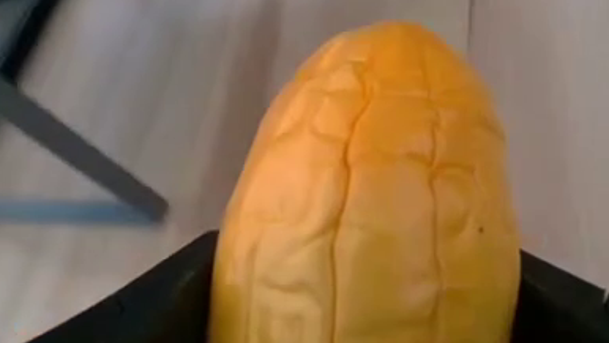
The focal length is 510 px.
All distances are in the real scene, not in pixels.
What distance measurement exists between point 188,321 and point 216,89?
0.26 m

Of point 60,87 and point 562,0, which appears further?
point 60,87

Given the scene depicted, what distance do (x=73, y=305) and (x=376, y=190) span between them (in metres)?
0.26

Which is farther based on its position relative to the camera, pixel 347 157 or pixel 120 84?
pixel 120 84

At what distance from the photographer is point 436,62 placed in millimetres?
89

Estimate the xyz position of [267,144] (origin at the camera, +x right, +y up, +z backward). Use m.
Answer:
(-0.006, 0.005, -0.089)

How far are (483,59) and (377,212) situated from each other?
0.20 m

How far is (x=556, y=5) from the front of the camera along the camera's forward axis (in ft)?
0.80

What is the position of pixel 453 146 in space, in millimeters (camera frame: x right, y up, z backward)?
(23, 4, -78)

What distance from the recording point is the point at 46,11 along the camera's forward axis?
476mm

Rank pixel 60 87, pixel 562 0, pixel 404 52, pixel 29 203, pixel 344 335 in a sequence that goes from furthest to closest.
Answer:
pixel 60 87 → pixel 29 203 → pixel 562 0 → pixel 404 52 → pixel 344 335

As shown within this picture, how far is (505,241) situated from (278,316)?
0.04m

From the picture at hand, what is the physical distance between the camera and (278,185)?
0.264ft

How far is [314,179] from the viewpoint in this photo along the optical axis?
77 mm

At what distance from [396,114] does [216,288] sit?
4.0cm

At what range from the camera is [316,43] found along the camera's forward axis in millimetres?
303

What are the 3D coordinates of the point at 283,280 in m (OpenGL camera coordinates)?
(-0.003, -0.016, -0.073)

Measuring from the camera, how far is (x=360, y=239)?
71mm

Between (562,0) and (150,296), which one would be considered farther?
(562,0)

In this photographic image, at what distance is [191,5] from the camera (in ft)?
1.25

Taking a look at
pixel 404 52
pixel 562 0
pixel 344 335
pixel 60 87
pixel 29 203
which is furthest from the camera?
pixel 60 87

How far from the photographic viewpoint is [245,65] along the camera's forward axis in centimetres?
32.1

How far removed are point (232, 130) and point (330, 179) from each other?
22.9cm
